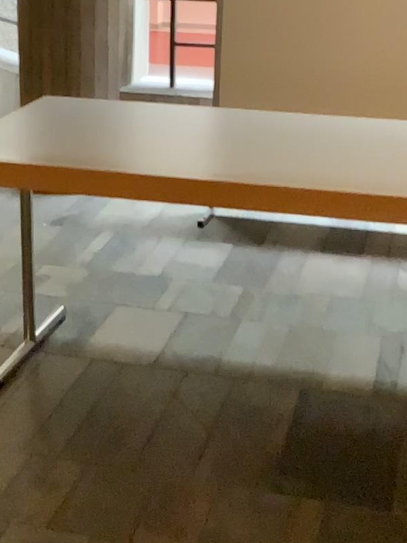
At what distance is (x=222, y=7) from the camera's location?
4549 mm

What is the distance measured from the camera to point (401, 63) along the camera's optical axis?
14.6 feet

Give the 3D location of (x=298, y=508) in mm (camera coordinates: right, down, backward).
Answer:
(232, 579, -2693)

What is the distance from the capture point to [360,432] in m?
3.06

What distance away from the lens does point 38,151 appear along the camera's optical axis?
2996 millimetres

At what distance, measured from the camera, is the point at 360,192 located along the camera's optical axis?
8.68ft

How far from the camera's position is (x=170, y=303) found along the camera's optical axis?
152 inches

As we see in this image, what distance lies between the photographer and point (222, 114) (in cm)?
343

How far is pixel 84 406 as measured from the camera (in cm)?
315

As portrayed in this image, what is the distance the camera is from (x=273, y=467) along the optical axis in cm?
287

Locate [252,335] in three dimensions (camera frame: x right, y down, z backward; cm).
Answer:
(16, 21, -364)

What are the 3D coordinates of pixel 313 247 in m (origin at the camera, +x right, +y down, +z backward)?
(0.44, -0.09, -4.42)
